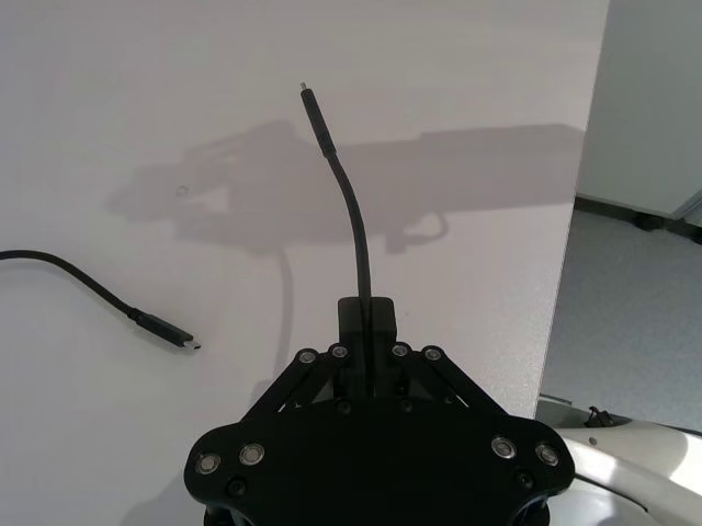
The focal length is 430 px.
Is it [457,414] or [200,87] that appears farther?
[200,87]

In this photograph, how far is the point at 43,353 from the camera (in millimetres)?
222

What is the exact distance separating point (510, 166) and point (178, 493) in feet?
0.851

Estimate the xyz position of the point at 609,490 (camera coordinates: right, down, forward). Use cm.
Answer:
(34.3, 29.9, 56.6)

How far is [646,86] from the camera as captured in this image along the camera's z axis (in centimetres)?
76.0

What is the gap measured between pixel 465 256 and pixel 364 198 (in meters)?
0.070

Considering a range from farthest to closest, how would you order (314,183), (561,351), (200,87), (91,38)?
(561,351) > (91,38) > (200,87) > (314,183)

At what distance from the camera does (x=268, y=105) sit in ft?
0.995

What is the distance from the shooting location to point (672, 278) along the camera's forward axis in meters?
1.031

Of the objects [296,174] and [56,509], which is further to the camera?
[296,174]

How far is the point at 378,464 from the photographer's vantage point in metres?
0.099

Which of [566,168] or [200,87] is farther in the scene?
[200,87]

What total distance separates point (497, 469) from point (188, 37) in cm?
37.8

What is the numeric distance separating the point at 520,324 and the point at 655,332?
3.190ft

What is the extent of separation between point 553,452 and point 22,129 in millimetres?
364

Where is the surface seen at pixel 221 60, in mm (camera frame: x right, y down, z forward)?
(-99, -157, 330)

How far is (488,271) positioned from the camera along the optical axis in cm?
24.4

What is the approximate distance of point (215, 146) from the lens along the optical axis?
286 millimetres

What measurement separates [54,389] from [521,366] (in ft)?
0.772

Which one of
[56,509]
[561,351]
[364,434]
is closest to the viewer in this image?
[364,434]

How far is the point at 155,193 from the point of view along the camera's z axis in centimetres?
26.8

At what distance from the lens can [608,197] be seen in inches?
40.78

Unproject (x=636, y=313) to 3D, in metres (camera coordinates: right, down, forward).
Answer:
(0.669, 0.115, 0.998)
